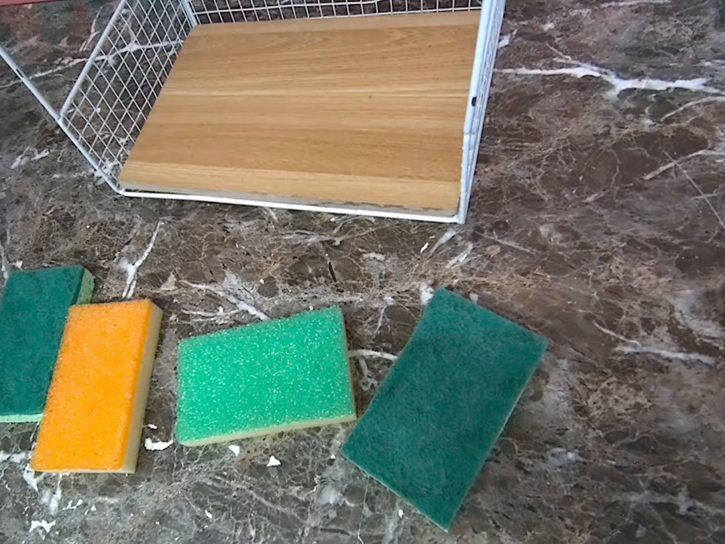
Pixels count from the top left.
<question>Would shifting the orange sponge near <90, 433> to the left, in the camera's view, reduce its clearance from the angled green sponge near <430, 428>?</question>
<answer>no</answer>
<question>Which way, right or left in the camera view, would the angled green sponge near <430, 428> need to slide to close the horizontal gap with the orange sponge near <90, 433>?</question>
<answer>left</answer>
